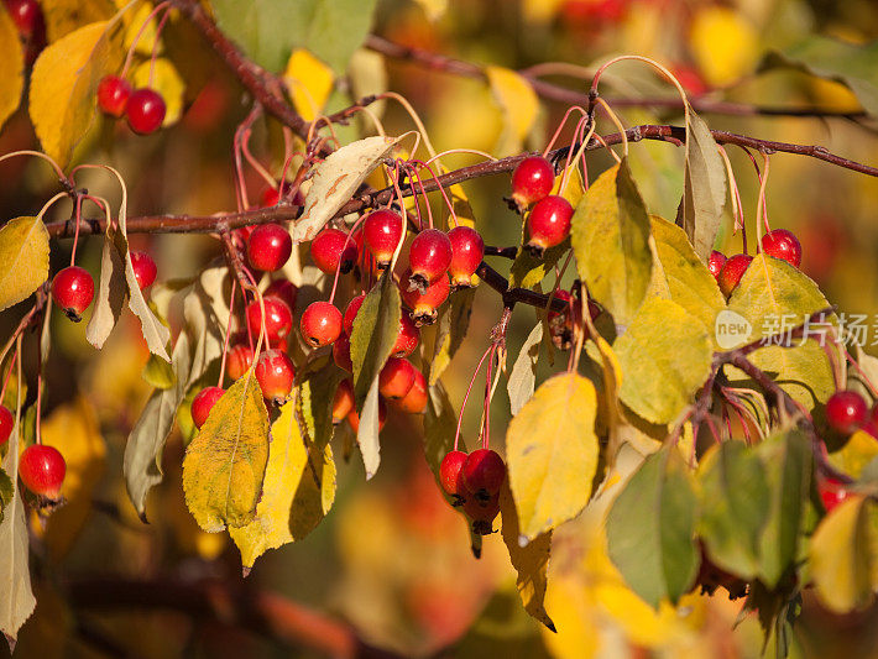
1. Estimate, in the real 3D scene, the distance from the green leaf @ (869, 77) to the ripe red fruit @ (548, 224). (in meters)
Approximately 0.168 meters
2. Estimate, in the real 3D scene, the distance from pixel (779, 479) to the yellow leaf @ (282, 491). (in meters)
Approximately 0.104 meters
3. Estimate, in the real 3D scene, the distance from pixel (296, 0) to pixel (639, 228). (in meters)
Approximately 0.152 meters
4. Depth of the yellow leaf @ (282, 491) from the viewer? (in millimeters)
Approximately 283 millimeters
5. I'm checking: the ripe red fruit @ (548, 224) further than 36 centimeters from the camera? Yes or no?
No
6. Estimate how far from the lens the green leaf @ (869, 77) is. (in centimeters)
Approximately 38.4 centimeters
